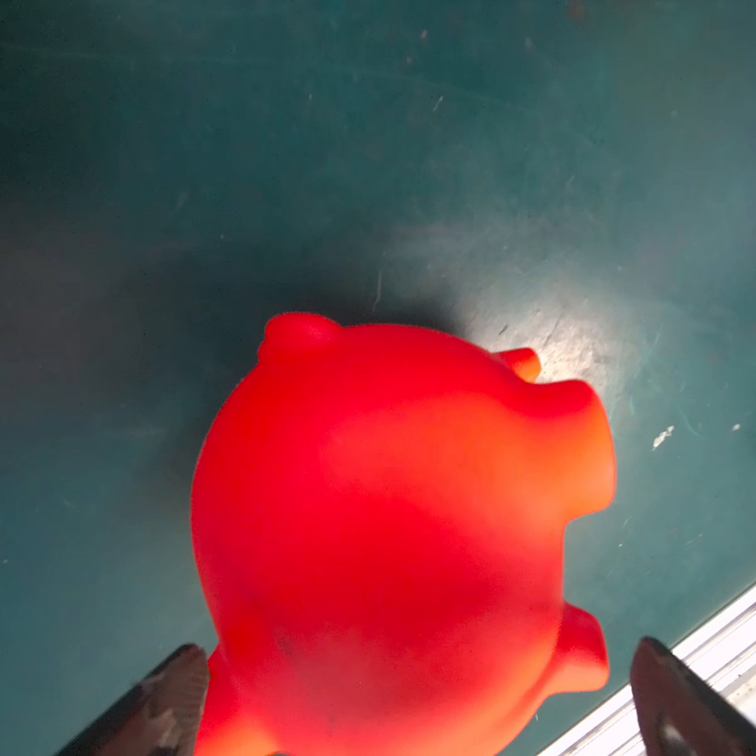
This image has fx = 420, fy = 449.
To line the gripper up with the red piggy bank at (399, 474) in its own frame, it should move 4 mm to the left and 30 mm up.
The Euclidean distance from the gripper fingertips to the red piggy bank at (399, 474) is 33 mm.
